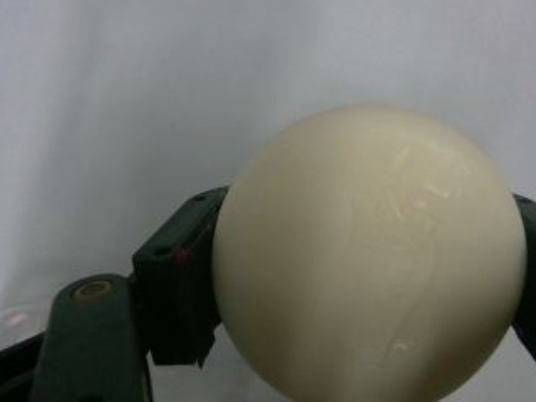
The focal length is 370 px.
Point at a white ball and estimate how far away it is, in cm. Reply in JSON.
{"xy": [369, 260], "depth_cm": 6.8}
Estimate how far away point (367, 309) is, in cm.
6.9
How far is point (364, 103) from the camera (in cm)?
11.6
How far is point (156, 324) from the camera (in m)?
0.071
